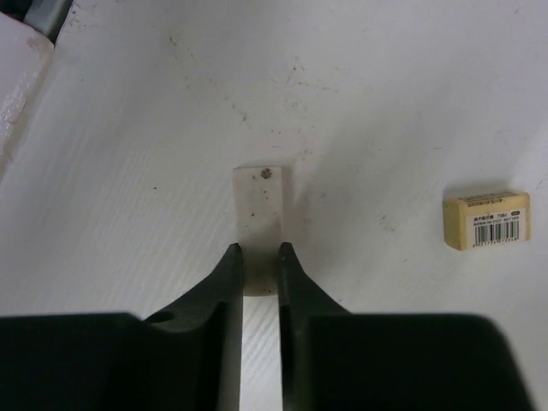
Kindly provide the distance between the barcode label located at (x=490, y=229) and the small white block located at (x=258, y=184). Roughly is fine. Say it as you would aloud.
ten centimetres
Depth to the barcode label located at (x=490, y=229), please. Roughly is fine. Say it as you would aloud.
fifteen centimetres
Can the hand, opened 3 centimetres, get around the small white block located at (x=258, y=184)?
yes
Give me a length estimate for the small white block located at (x=258, y=184). Roughly is fine. Say it as you would aloud.
six centimetres
How far is the small white block located at (x=258, y=184) from where the picture was taken? Roughly is fine. Say it as you would aloud.
fourteen centimetres
